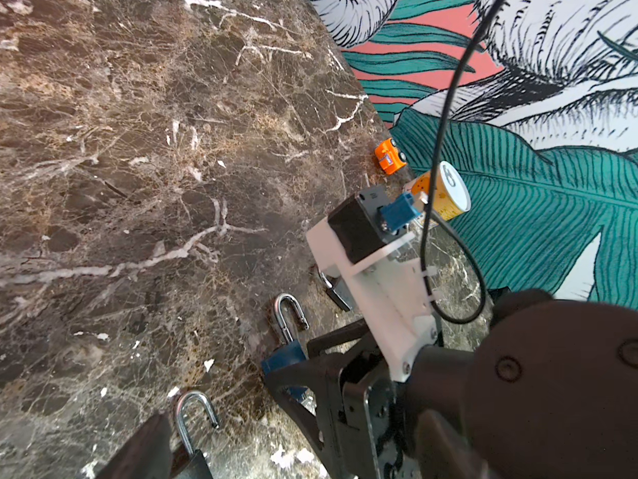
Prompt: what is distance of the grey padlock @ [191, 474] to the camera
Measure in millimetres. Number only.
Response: 194

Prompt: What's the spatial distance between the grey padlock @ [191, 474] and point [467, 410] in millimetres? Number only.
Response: 165

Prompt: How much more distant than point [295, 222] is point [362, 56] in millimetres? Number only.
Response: 300

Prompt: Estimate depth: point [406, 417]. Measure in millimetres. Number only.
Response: 182

